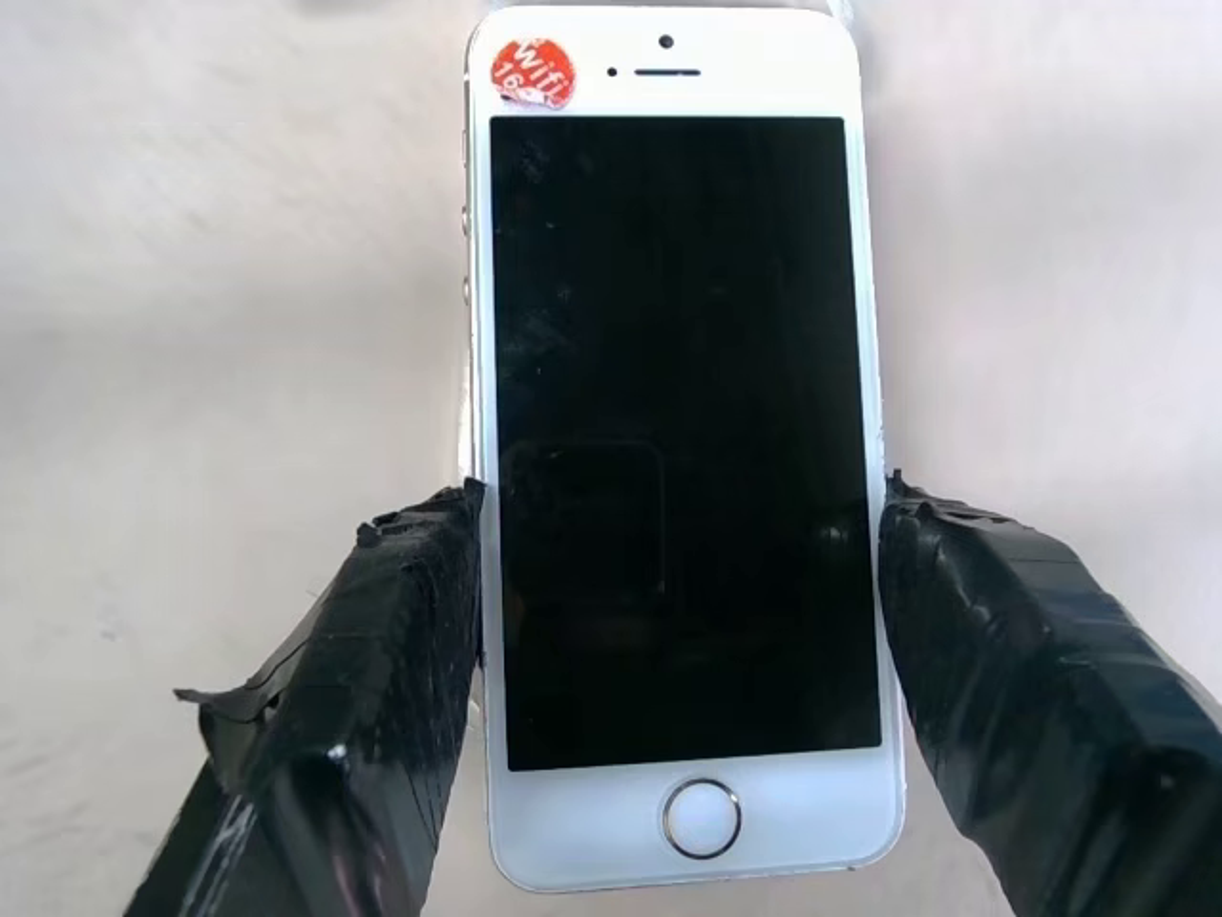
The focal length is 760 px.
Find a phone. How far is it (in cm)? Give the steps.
Pixel: (673, 419)
Edges: (471, 452), (881, 433)
Apparent span = √((881 - 471)² + (452 - 433)²) = 410 px
Real span ≈ 5.4 cm
Depth = focal length × real span / apparent span = 760 × 5.4 / 410 = 10.0 cm
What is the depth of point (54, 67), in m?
0.11
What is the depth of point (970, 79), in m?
0.12
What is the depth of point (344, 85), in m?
0.11
